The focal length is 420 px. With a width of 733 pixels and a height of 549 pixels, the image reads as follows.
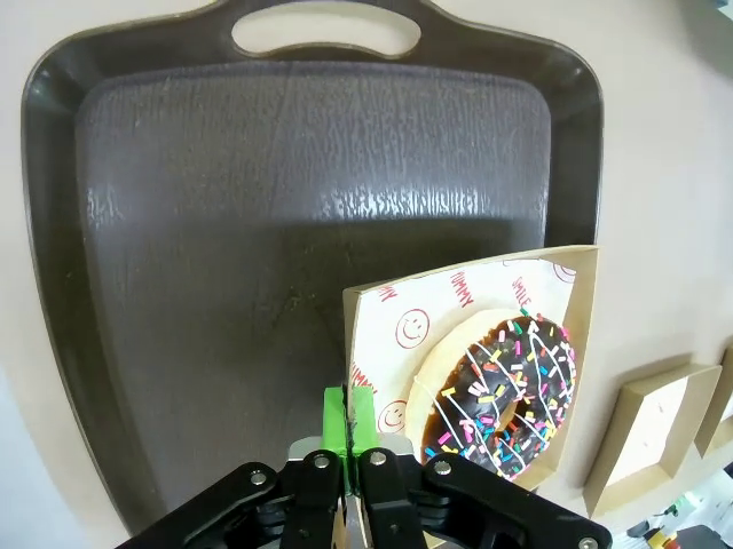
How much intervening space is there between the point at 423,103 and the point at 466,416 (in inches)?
5.89

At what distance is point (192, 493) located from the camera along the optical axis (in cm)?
23.9

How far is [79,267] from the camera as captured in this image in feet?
0.60

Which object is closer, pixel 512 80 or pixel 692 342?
pixel 512 80

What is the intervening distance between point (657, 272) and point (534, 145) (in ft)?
0.53

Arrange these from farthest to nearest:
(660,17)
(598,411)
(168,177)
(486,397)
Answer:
(598,411)
(660,17)
(168,177)
(486,397)

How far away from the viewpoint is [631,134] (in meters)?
0.23

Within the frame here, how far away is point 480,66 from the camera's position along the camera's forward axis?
0.19m

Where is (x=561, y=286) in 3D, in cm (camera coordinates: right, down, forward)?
(10.2, 0.2, 19.2)

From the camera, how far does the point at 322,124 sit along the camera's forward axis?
0.622ft

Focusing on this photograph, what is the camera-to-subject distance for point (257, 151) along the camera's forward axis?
0.19 m

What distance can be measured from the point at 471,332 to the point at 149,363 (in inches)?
6.67

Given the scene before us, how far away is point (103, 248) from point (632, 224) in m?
0.33

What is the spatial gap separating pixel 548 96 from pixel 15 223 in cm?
30.4

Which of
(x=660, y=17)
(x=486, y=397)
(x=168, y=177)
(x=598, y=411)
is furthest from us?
(x=598, y=411)

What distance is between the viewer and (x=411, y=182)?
205mm

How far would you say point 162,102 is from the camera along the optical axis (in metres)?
0.17

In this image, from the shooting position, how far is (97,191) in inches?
6.95

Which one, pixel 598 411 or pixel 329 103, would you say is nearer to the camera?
pixel 329 103

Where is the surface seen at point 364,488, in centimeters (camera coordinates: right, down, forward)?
(0.1, 4.7, 8.7)

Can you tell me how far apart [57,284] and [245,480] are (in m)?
0.15

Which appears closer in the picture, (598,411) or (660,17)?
(660,17)

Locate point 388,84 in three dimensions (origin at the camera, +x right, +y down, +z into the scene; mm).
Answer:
(15, -98, 189)
